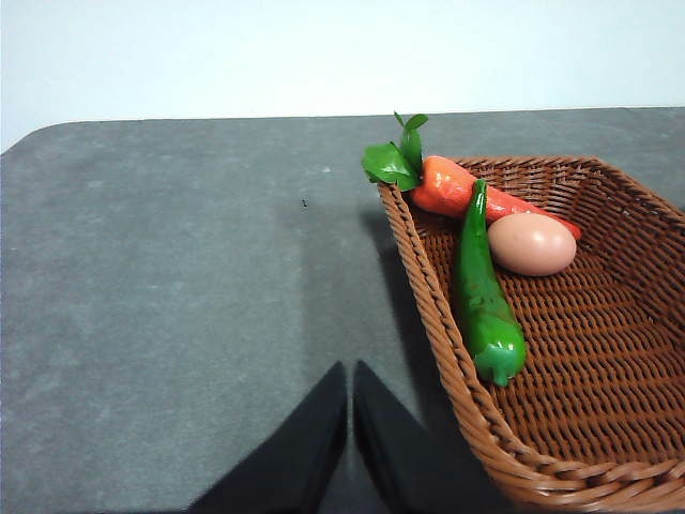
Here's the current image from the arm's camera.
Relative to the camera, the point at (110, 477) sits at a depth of two hundred twenty-nine millimetres.
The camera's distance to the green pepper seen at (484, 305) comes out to two hundred seventy-five millimetres.
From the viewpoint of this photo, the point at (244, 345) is three hundred six millimetres away.
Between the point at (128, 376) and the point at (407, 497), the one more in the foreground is the point at (407, 497).
